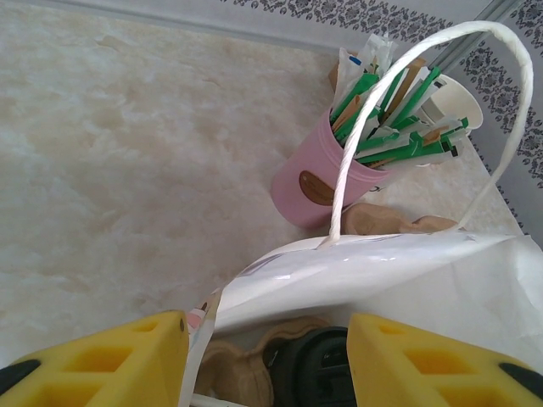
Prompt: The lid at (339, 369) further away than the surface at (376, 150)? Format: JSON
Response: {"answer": false}

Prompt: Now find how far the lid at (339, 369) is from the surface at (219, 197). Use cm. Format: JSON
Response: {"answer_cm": 25.8}

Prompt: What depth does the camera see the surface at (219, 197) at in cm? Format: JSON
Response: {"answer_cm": 44.3}

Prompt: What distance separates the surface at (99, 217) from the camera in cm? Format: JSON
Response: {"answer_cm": 37.3}

